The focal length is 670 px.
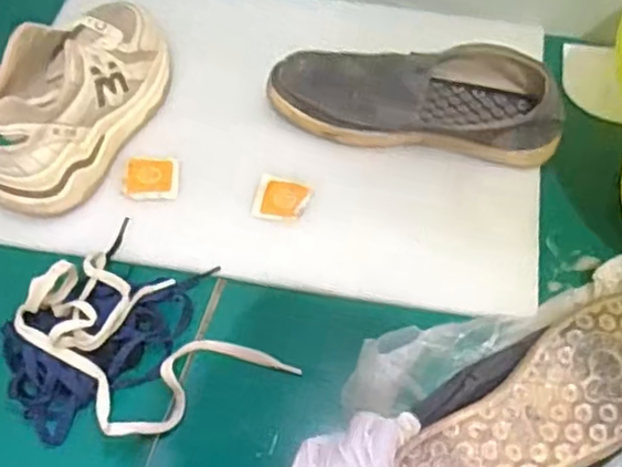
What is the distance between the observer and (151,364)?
512 mm

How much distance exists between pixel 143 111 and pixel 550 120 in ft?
1.207

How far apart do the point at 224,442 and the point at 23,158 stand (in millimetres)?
276

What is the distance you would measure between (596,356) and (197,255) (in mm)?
327

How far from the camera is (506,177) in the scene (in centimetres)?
61.6

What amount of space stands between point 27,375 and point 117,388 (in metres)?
0.064

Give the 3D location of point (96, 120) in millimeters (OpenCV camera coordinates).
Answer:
(-181, -94, 605)

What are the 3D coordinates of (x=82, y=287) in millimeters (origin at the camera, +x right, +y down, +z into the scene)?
(-176, 43, 535)

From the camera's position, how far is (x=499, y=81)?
608 millimetres

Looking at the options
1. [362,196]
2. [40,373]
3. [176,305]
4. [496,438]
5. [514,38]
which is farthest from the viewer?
[514,38]

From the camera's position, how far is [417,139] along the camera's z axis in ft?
2.068

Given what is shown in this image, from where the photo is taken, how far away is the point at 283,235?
588 millimetres

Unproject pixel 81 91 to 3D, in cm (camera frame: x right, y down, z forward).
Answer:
(-18.9, -11.6, 59.3)

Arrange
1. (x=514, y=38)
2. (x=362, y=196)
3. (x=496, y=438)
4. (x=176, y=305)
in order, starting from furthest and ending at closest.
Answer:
(x=514, y=38) → (x=362, y=196) → (x=176, y=305) → (x=496, y=438)

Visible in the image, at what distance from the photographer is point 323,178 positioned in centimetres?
62.2

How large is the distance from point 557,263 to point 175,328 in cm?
32.7

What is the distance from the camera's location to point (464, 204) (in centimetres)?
60.9

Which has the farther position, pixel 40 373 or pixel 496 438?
pixel 40 373

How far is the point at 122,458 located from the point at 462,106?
0.423m

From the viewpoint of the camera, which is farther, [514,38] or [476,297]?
[514,38]

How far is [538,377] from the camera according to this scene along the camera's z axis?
471mm

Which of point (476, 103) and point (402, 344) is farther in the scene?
point (476, 103)

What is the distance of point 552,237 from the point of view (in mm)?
592
